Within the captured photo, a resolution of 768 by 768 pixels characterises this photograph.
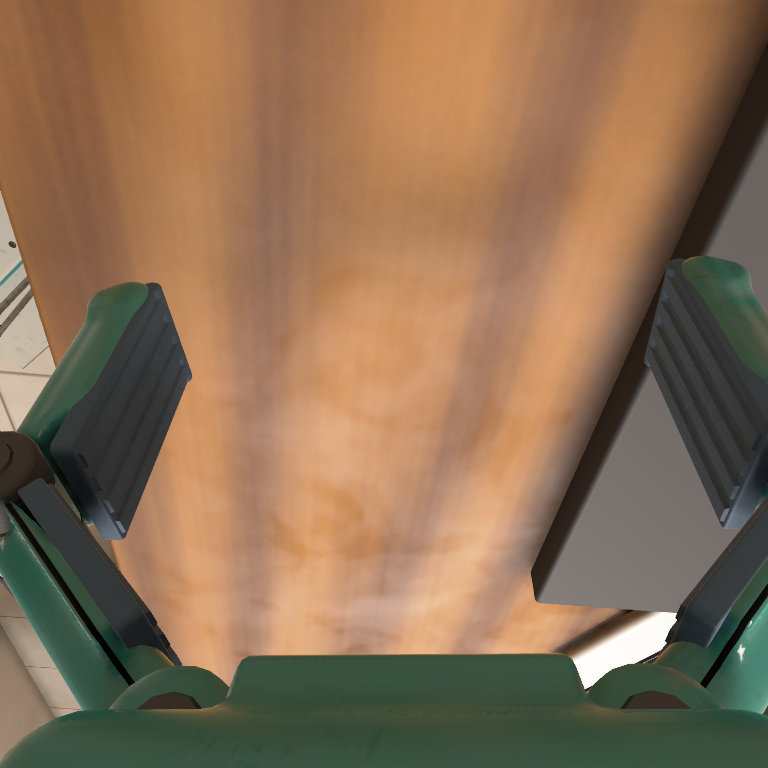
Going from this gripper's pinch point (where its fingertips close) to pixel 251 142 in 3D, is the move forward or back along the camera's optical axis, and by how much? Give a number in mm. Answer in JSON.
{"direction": "forward", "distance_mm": 19}

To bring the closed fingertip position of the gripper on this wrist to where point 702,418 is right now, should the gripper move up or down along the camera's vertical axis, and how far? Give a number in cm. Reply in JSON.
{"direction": "down", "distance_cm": 1.9}

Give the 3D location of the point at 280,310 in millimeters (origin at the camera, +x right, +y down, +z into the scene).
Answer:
(-29, -21, 187)

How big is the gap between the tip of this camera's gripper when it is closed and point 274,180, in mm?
54

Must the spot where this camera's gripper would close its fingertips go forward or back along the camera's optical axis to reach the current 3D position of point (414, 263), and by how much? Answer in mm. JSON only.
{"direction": "forward", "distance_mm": 40}

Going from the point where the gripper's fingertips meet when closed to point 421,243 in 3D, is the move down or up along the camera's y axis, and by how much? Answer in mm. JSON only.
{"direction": "up", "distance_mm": 23}

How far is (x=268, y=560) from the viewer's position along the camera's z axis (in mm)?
272

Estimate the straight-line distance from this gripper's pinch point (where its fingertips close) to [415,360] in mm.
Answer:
63

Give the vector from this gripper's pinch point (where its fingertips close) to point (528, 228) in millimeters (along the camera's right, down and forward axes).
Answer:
(31, -26, 32)

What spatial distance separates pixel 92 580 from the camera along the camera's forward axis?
8.1 centimetres

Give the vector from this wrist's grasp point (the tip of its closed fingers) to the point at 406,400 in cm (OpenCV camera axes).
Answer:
(0.2, 1.8, 7.4)

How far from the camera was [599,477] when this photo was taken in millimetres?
209

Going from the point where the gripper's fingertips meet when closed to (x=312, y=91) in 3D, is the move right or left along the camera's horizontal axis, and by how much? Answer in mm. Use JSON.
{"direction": "left", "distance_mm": 21}

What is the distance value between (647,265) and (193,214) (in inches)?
4.63

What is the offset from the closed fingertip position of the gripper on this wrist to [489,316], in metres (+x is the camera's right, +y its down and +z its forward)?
(0.024, -0.006, 0.051)

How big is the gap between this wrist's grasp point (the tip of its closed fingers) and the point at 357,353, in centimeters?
6.3

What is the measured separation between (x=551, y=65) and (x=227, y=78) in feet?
0.229

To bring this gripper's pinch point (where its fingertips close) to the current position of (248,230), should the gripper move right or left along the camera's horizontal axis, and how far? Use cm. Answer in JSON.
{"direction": "left", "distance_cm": 4.0}

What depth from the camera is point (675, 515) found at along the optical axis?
0.221 m

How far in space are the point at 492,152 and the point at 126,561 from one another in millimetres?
219
